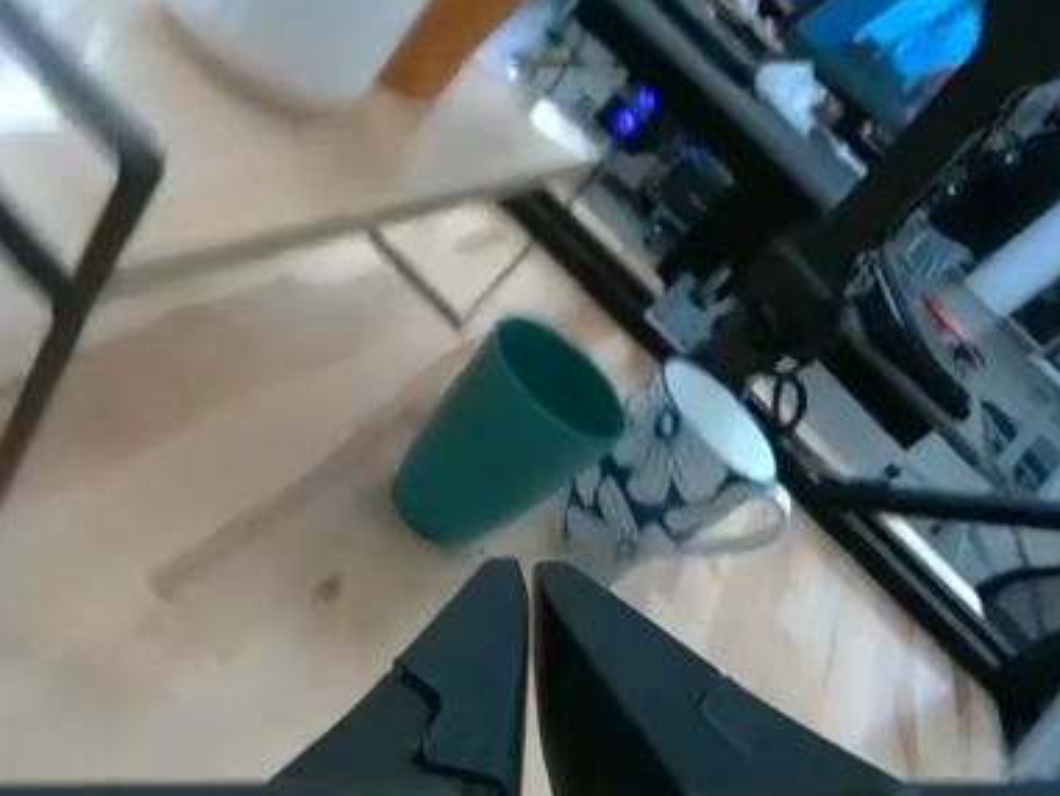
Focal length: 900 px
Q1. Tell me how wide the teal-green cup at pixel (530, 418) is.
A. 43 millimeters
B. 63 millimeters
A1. B

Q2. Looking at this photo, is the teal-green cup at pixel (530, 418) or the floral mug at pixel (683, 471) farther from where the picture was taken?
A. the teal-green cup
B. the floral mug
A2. B

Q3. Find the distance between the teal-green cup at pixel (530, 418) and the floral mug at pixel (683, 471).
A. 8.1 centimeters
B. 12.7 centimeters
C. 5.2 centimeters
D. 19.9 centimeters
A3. B

